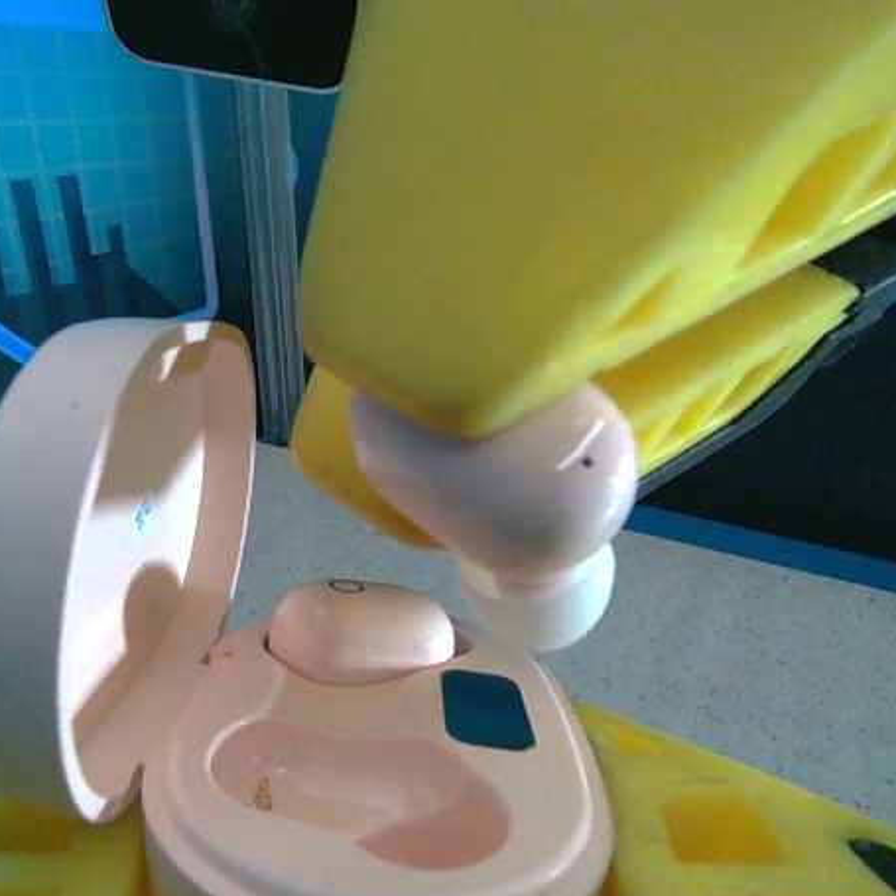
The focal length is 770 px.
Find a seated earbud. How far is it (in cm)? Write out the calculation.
Location: (337, 631)
Edges: (268, 632), (453, 632)
Size in the image = 453 - 268 = 185 px
Real size ≈ 2.1 cm
Depth = focal length * real size / size in the image = 770 * 2.1 / 185 = 8.7 cm
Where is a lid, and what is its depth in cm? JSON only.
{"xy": [83, 463], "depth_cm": 4.6}
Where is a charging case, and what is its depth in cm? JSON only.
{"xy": [426, 806], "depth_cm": 6.2}
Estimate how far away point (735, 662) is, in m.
0.497
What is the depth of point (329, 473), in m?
0.061
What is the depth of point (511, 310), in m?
0.043
